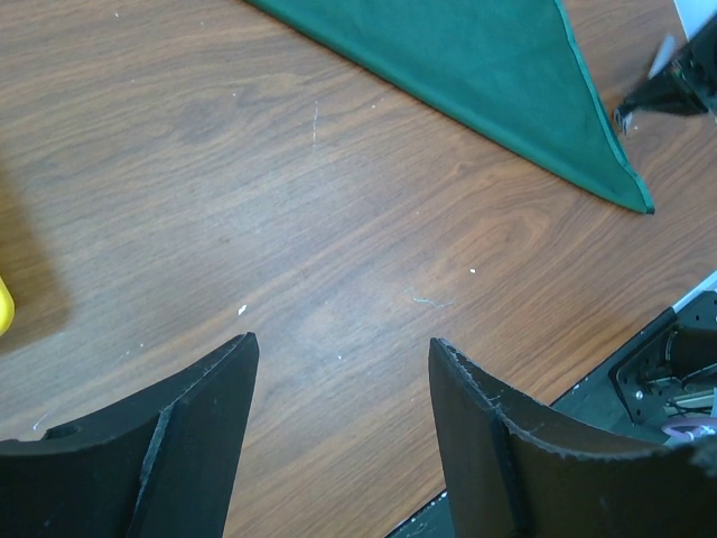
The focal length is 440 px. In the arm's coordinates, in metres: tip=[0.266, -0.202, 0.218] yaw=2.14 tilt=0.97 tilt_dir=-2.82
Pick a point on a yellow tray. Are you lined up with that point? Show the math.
Yellow tray: at (6, 302)
Spot straight below the gripper: (261, 325)
Error right in the picture ≈ -0.145 m
Error up in the picture ≈ 0.014 m
Picture right, in the arm's axes = (cos(yaw), sin(yaw)) = (cos(2.14), sin(2.14)) = (-0.539, 0.842)
Picture up, in the arm's axes = (-sin(yaw), cos(yaw)) = (-0.842, -0.539)
Move = error right × picture right + error up × picture up = -0.145 × (-0.539, 0.842) + 0.014 × (-0.842, -0.539) = (0.066, -0.130) m
Goal = tip + move = (0.266, -0.202) + (0.066, -0.130) = (0.332, -0.332) m
Length of the move = √(0.066² + (-0.130)²) = 0.146 m
Lined up (within 0.02 m)? 0.146 ≥ 0.02, so no
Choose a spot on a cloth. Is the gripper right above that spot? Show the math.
Cloth: at (499, 64)
Spot straight below the gripper: (261, 325)
Error right in the picture ≈ 0.227 m
Error up in the picture ≈ 0.260 m
Picture right, in the arm's axes = (cos(yaw), sin(yaw)) = (cos(2.14), sin(2.14)) = (-0.539, 0.842)
Picture up, in the arm's axes = (-sin(yaw), cos(yaw)) = (-0.842, -0.539)
Move = error right × picture right + error up × picture up = 0.227 × (-0.539, 0.842) + 0.260 × (-0.842, -0.539) = (-0.341, 0.051) m
Goal = tip + move = (0.266, -0.202) + (-0.341, 0.051) = (-0.075, -0.151) m
Length of the move = √((-0.341)² + 0.051²) = 0.345 m
Lined up (within 0.02 m)? 0.345 ≥ 0.02, so no
